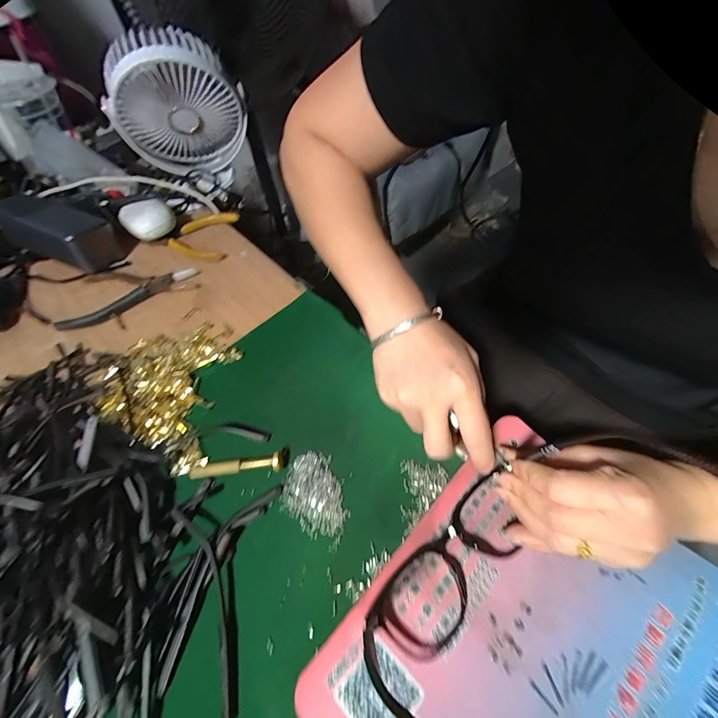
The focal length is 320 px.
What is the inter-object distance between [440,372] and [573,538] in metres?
0.12

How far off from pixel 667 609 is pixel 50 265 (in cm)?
67.8

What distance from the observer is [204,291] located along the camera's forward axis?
1.230ft

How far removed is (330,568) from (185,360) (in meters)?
0.23

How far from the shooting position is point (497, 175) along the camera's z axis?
1.62m

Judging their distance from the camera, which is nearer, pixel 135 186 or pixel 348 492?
pixel 348 492

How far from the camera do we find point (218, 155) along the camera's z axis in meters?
0.49

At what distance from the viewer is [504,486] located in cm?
22.8

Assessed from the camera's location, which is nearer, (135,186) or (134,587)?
(134,587)

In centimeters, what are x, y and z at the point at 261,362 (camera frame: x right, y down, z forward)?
(-9.6, 0.4, 31.5)

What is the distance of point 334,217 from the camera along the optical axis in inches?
10.75

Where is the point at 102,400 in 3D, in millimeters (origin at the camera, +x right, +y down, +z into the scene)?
(-241, 39, 299)

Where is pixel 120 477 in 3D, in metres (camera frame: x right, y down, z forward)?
(-0.183, 0.091, 0.244)

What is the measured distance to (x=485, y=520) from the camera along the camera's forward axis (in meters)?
0.23

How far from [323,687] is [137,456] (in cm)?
20.7

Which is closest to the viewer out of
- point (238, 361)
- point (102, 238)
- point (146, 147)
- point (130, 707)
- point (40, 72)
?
point (130, 707)

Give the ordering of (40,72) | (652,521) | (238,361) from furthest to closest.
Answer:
(40,72)
(238,361)
(652,521)

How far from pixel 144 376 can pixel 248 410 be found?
0.11 meters

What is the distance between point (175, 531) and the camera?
0.777 feet

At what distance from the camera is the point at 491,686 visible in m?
0.19

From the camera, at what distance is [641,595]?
0.20m

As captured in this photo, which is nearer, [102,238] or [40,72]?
[102,238]

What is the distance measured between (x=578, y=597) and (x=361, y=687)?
0.15 meters
